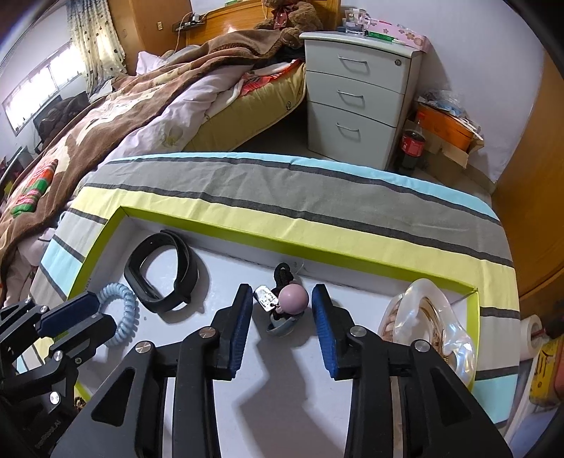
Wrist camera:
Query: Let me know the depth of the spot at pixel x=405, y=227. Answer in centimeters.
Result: About 15 cm from the camera.
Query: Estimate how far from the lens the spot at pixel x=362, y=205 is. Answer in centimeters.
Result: That's 17 cm.
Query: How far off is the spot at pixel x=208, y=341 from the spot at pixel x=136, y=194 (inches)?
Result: Just about 8 in.
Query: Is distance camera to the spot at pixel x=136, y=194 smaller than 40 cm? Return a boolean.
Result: True
